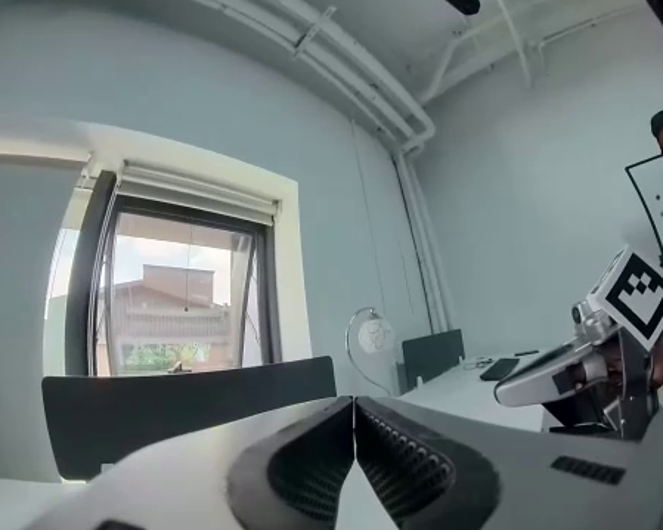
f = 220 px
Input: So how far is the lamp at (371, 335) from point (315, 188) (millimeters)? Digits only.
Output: 757
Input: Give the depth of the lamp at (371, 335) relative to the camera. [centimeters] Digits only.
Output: 70.6
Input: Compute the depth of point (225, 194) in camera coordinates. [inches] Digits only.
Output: 37.4
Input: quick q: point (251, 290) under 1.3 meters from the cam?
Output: yes
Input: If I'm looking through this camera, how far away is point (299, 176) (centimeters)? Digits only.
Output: 103.7
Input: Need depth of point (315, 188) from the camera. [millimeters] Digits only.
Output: 1090
